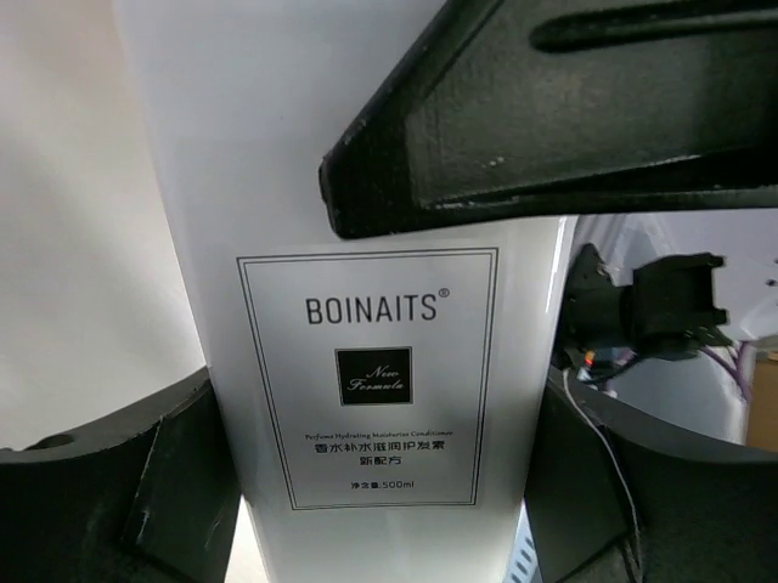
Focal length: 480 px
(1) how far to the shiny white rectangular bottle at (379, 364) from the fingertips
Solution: 56 mm
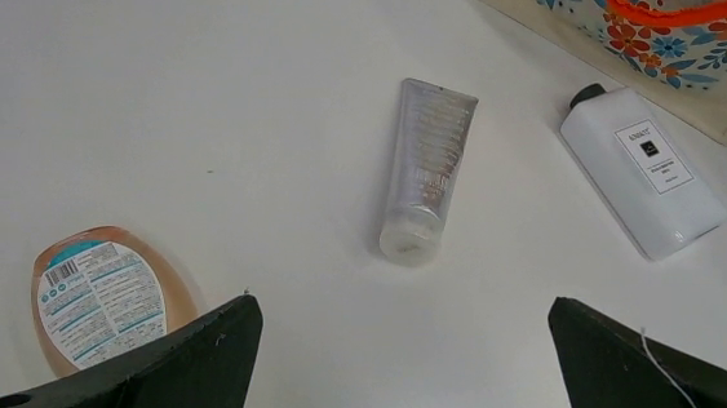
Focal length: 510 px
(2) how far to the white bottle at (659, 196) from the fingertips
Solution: 371 mm
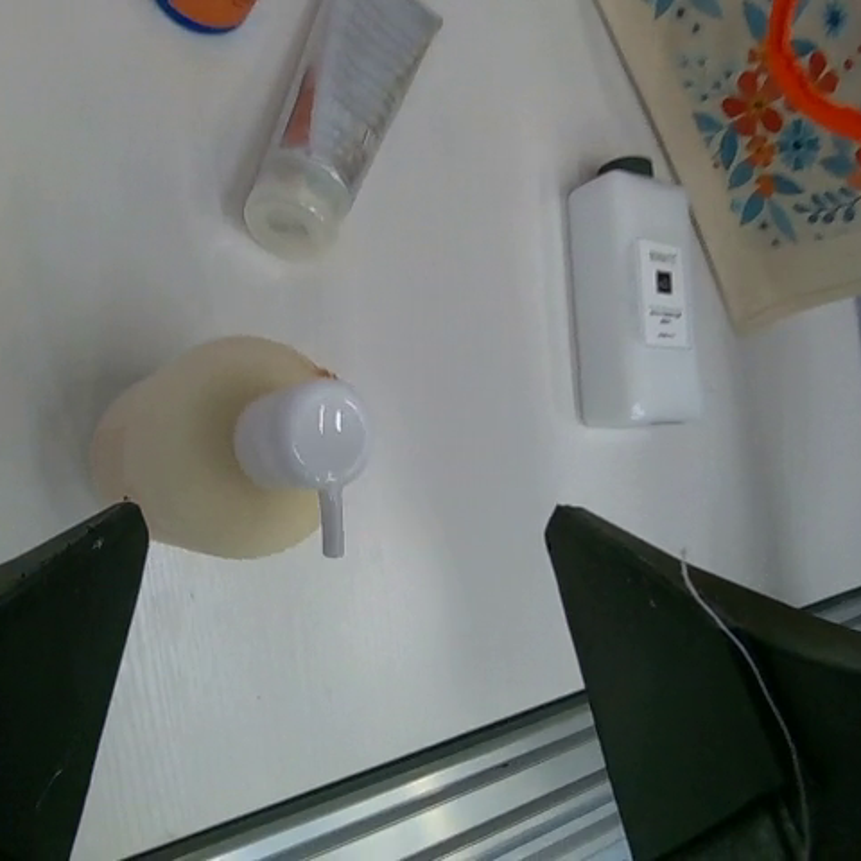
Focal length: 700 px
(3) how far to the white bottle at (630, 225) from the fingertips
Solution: 373 mm
